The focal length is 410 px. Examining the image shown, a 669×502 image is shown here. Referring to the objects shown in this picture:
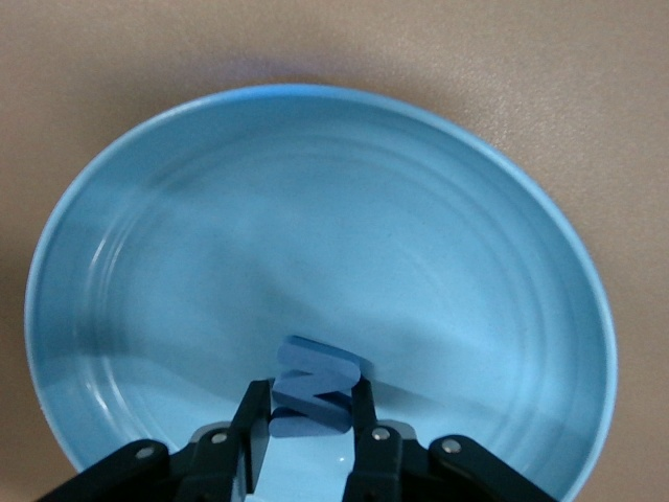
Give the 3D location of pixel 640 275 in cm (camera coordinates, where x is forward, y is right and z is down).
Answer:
(13.5, 10.2, 0.8)

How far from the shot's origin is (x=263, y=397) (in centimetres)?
14.5

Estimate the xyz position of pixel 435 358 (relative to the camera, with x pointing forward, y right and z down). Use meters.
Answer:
(0.148, 0.036, 0.039)

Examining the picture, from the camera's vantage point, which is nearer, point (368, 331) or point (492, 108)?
point (492, 108)

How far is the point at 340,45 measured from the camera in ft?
0.405

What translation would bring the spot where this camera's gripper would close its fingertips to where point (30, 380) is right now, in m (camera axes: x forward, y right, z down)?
(0.014, -0.125, -0.003)

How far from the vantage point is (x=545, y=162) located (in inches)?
5.02

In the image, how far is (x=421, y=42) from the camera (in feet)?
0.397

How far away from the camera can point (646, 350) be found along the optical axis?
142mm

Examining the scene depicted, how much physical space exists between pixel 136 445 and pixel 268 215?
0.254ft

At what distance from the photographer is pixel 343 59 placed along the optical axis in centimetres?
12.5

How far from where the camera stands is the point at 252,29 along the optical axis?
125 millimetres

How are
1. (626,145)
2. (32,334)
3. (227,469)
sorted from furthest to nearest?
(32,334)
(626,145)
(227,469)

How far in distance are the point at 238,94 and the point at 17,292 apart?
0.434ft

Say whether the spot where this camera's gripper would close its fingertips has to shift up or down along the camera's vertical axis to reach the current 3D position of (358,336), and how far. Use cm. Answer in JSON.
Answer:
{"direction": "up", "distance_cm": 2.9}

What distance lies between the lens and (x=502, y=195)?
124 millimetres

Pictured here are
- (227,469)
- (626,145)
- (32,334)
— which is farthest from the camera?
(32,334)

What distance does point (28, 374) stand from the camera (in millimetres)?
176

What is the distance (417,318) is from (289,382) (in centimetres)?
5.2

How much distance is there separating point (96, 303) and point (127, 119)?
0.070 m

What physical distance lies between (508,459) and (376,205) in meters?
0.104

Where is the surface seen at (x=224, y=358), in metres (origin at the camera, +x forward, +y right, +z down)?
(0.158, -0.044, 0.041)

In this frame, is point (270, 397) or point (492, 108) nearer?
point (492, 108)

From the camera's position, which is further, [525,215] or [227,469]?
[525,215]

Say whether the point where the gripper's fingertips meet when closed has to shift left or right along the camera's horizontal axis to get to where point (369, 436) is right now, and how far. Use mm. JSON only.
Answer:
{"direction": "right", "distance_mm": 20}

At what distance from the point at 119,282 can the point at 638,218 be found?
7.18 inches

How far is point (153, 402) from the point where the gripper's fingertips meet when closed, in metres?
0.064
